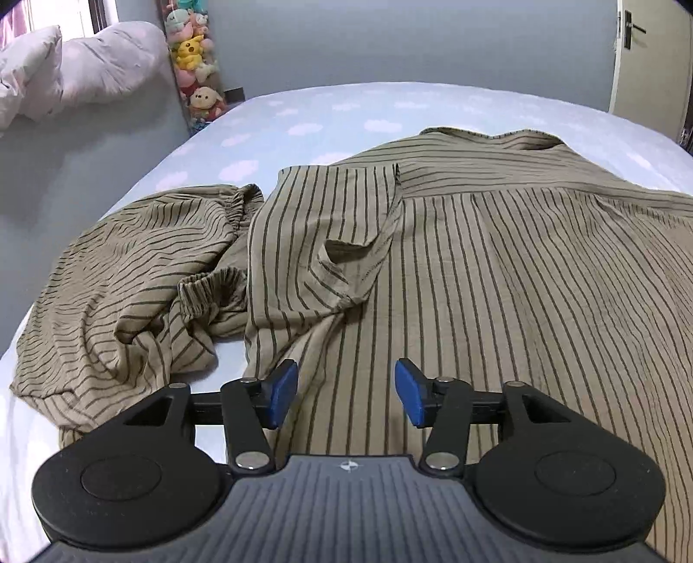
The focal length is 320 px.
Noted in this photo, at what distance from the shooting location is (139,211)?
37.8cm

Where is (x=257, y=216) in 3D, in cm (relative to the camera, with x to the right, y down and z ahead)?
(-8.2, -6.4, 27.5)

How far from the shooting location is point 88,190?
963mm

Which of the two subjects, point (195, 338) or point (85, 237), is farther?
point (85, 237)

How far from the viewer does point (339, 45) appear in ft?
4.35

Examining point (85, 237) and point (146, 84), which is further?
point (146, 84)

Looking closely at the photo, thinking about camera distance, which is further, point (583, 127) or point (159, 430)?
point (583, 127)

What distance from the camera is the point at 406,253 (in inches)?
11.30

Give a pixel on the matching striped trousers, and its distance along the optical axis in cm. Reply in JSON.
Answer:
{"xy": [130, 277], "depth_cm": 25.4}

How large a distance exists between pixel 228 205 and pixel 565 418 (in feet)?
1.18

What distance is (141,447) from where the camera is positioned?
0.06 m

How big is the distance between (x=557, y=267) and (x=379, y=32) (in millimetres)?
1613

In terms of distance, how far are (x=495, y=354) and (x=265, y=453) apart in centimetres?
18.6

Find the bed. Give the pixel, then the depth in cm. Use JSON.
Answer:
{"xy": [354, 108], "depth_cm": 64.0}

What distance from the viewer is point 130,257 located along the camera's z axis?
27.2 cm

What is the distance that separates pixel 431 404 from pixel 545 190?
33.7 centimetres

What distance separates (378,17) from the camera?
1184mm

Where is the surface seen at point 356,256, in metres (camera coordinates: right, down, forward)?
(0.007, -0.028, 0.278)

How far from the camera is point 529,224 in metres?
0.30
